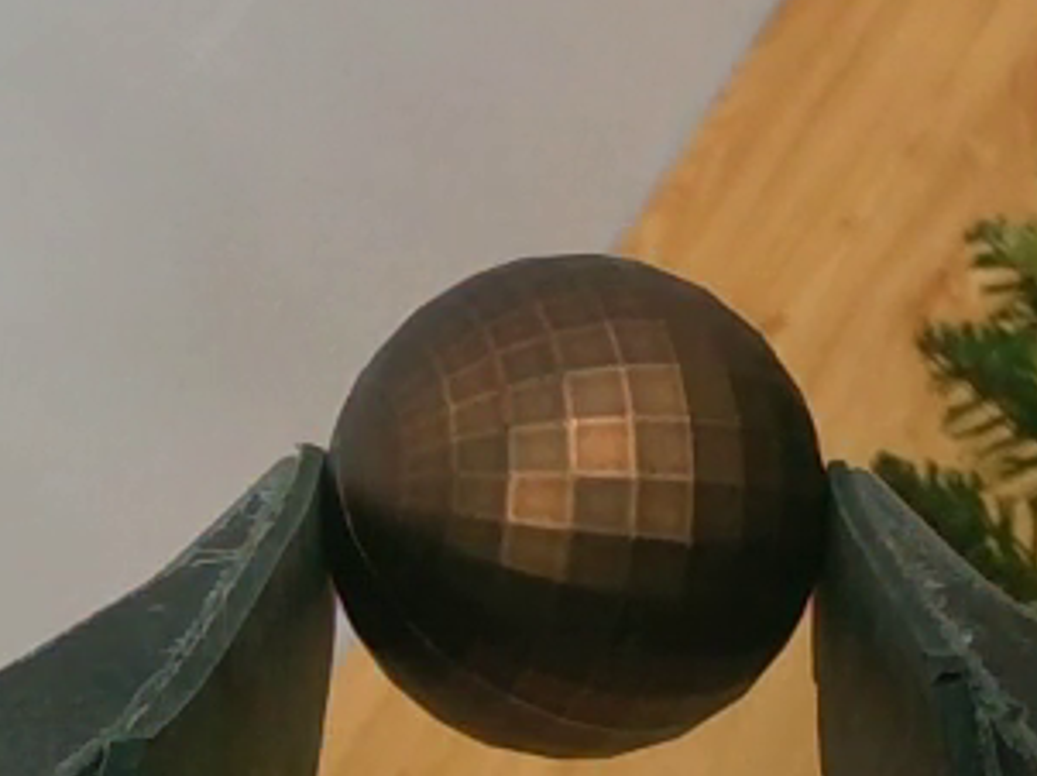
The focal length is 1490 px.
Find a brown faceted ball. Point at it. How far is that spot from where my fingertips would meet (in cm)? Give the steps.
Where the fingertips would meet: at (579, 497), depth ≈ 14.9 cm
Brown faceted ball: at (582, 478), depth ≈ 12.5 cm
Forward = object depth - fingertip depth = 12.5 - 14.9 = -2.4 cm
Right of the fingertips ≈ 0.0 cm
Down from the fingertips ≈ -0.4 cm
Straight-line distance = √(forward² + right² + down²) = √((-2.4)² + 0.0² + (-0.4)²) = 2.4 cm
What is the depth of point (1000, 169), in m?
0.618
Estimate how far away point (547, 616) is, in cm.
12.4
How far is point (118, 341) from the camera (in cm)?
48.6
